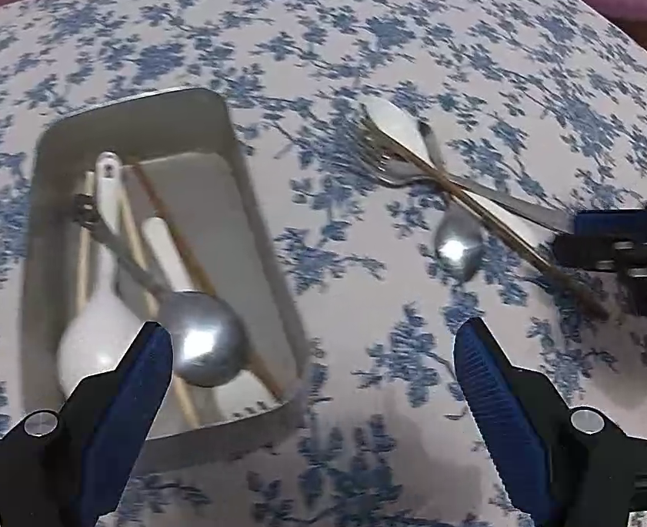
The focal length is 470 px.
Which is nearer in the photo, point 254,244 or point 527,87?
point 254,244

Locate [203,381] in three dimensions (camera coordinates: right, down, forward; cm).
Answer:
(-5.8, 5.8, 22.0)

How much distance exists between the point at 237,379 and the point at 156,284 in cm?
7.1

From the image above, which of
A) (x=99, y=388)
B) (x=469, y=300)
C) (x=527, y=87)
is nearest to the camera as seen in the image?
(x=99, y=388)

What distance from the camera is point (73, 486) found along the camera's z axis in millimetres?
65

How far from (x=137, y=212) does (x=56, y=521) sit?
0.249 metres

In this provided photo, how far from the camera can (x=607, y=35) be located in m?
0.487

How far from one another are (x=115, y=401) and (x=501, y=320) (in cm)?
21.8

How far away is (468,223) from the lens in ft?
0.943

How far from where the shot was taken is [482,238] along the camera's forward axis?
283mm

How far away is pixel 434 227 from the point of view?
288 mm

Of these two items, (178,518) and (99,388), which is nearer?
(99,388)

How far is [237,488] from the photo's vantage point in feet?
0.644

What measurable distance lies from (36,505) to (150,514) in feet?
0.499

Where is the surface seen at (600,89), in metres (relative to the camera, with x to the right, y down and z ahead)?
(0.286, -0.169, 0.401)

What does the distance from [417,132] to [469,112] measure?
0.068 m

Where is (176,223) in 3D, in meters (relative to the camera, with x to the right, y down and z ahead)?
(-0.090, -0.023, 0.278)

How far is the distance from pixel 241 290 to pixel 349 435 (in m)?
0.097

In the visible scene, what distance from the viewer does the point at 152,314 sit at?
24.1 cm

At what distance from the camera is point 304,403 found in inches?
8.47

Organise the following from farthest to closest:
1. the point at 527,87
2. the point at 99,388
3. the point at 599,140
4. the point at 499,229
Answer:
the point at 527,87 > the point at 599,140 > the point at 499,229 > the point at 99,388

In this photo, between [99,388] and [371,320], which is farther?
[371,320]

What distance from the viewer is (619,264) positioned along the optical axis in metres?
0.183
